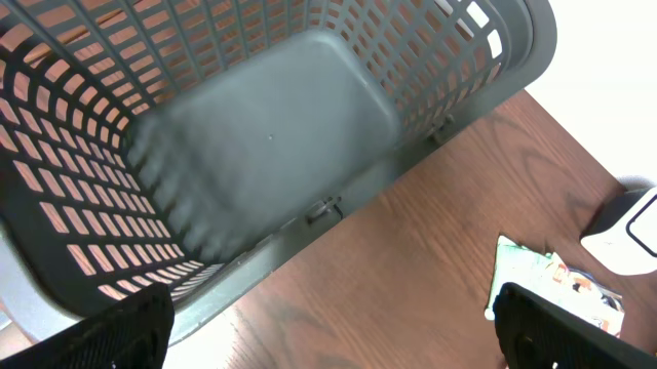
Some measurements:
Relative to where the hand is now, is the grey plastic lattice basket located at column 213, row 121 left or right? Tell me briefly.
Left, as far as I can tell.
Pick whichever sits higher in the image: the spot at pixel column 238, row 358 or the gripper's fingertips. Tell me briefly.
The gripper's fingertips are higher in the image.
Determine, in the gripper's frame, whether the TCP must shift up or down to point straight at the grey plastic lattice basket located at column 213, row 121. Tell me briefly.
It's down in the gripper's frame.
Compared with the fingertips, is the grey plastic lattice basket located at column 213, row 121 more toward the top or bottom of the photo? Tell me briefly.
The grey plastic lattice basket located at column 213, row 121 is nearer the top of the photo than the fingertips.
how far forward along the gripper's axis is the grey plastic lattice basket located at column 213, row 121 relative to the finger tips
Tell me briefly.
386 mm ahead.
